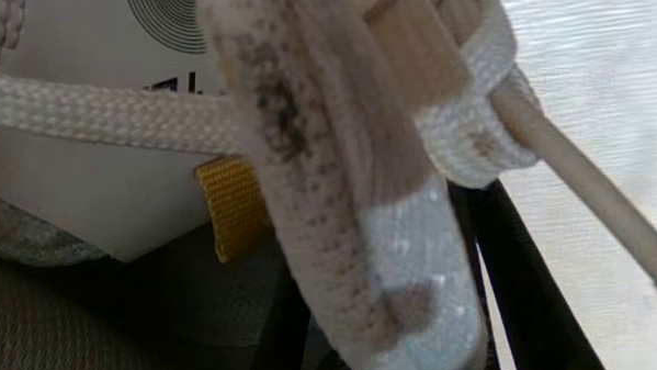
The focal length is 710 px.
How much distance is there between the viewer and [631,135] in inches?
14.72

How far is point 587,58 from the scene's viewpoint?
1.185 feet

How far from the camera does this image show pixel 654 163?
0.378 m

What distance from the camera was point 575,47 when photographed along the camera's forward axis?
14.16 inches

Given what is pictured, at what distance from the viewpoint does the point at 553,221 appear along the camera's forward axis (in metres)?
0.388

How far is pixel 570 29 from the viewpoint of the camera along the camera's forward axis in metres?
0.357

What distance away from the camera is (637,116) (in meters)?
0.370

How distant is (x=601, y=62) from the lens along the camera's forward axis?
362 millimetres
